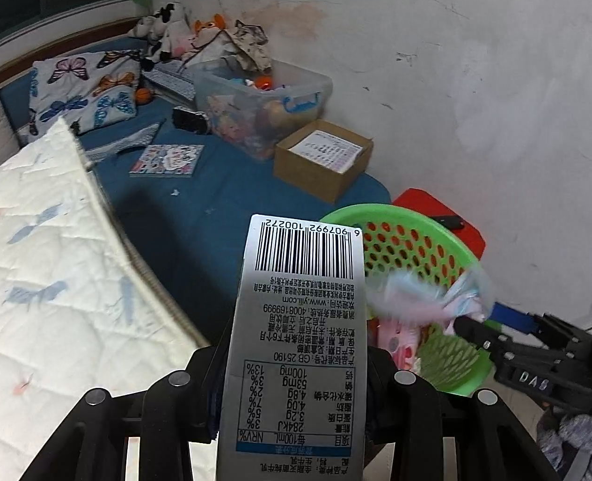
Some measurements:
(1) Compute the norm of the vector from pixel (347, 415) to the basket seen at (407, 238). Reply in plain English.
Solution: My estimate is 14.4in.
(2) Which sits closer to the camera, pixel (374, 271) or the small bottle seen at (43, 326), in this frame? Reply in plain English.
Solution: I can't tell, because I don't see any small bottle.
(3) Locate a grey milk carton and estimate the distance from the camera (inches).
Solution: (297, 369), 3.0in
